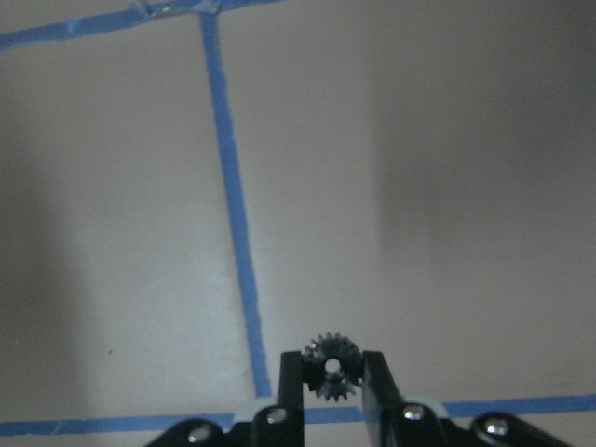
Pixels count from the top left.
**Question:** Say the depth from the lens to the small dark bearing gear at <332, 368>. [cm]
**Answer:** Estimated at 15.5 centimetres.

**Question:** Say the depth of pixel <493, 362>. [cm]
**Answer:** Estimated at 24.1 centimetres.

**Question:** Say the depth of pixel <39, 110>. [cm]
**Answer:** Estimated at 24.8 centimetres.

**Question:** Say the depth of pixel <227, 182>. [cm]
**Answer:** Estimated at 24.2 centimetres.

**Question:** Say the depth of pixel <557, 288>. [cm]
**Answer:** Estimated at 23.1 centimetres.

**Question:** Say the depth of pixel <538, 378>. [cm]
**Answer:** Estimated at 23.9 centimetres.

